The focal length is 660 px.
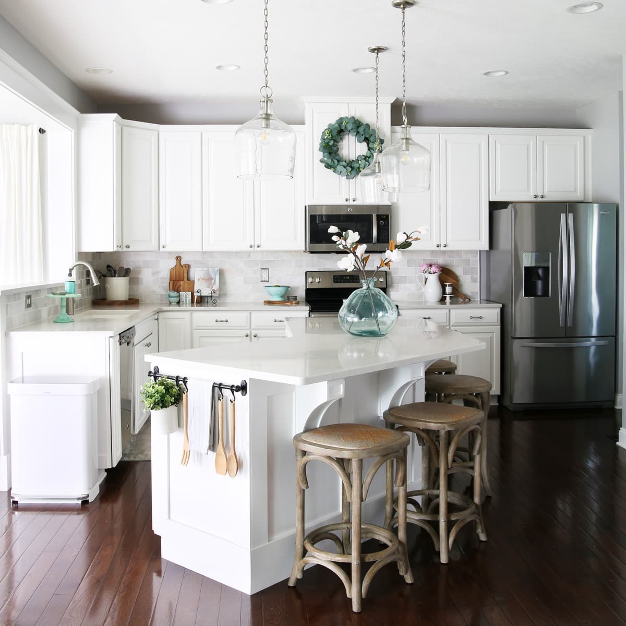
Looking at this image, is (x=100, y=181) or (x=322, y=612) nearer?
(x=322, y=612)

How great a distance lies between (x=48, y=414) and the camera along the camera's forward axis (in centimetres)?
347

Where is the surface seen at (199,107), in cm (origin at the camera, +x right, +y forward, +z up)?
(-103, 594, 186)

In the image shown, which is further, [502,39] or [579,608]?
[502,39]

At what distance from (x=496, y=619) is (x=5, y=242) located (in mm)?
3856

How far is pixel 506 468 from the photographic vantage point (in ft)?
13.2

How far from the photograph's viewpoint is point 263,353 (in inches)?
110

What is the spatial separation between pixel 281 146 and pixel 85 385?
169 centimetres

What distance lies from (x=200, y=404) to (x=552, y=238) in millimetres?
3939

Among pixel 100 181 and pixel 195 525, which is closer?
pixel 195 525

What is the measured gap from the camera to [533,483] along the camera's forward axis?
3746 mm

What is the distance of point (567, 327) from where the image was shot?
18.2ft

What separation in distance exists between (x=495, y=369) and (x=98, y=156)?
375 cm

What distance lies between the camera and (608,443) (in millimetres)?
4598

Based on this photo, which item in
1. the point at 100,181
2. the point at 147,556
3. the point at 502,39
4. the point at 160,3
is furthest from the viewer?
the point at 100,181

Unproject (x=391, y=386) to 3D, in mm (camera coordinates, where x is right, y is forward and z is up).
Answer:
(375, 3141, -350)

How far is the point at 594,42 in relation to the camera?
425 centimetres

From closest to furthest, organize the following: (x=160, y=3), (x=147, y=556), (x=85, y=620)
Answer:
(x=85, y=620), (x=147, y=556), (x=160, y=3)

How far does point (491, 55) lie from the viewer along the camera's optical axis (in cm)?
450

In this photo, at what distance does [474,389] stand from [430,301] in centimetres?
253

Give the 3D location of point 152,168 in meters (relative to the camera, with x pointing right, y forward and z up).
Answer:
(-1.37, 5.61, 1.23)

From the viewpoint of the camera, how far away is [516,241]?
5.49 meters

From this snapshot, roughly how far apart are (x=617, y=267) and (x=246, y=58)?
356cm
